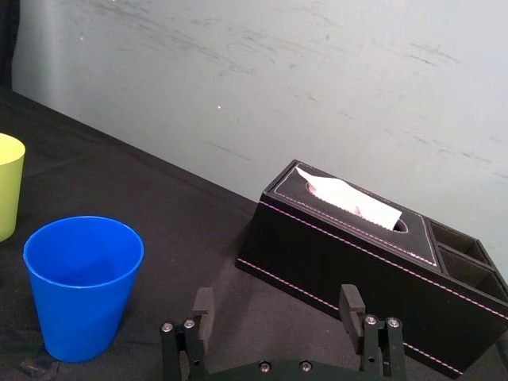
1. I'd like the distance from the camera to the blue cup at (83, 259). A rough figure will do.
About 22 cm
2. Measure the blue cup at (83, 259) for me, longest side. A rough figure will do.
About 9 cm
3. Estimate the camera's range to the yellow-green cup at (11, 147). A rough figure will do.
About 26 cm
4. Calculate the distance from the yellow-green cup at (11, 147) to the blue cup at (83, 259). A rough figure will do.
About 13 cm
